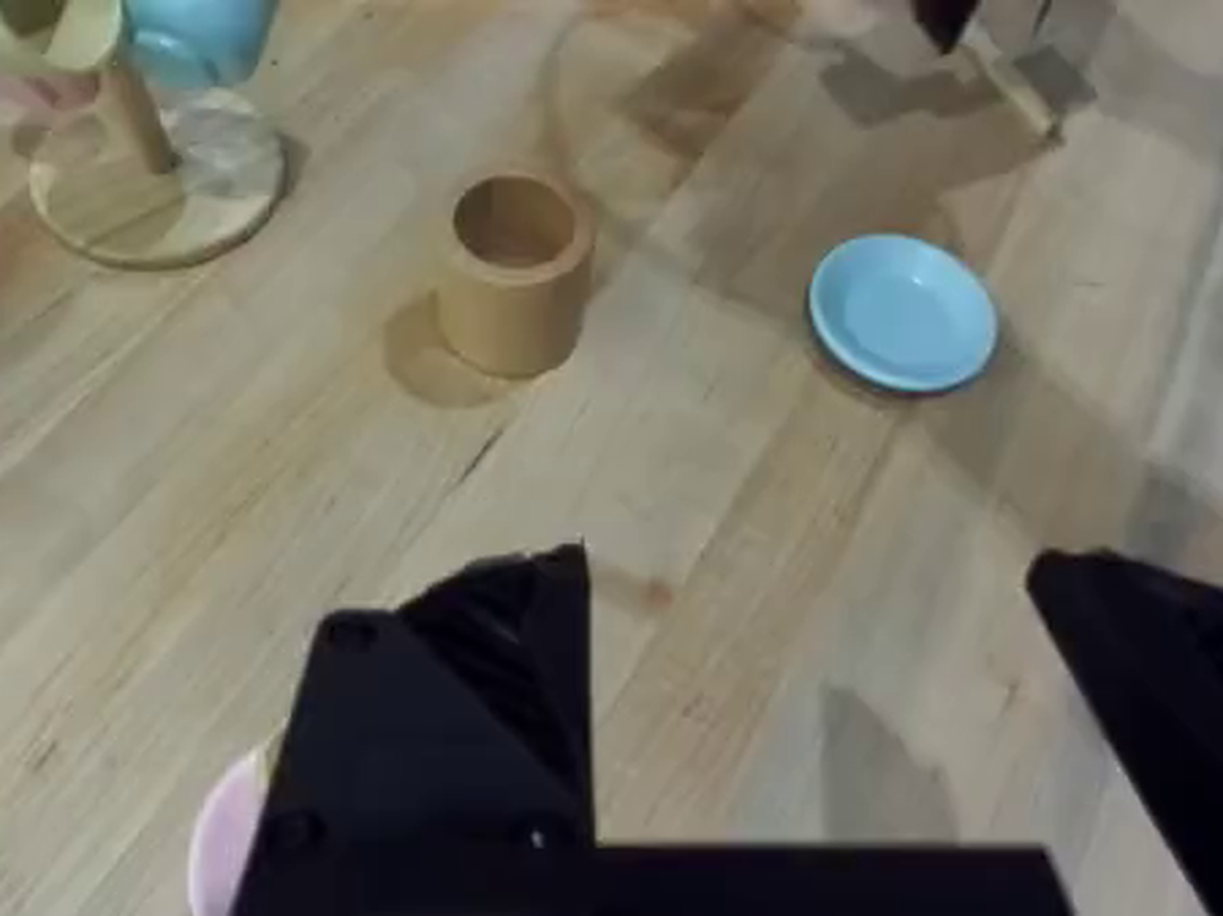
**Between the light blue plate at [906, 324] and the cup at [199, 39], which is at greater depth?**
The light blue plate

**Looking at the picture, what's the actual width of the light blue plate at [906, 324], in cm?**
7.9 cm

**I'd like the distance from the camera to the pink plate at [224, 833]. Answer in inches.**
11.8 in

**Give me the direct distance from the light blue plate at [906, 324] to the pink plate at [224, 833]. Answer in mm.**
322 mm

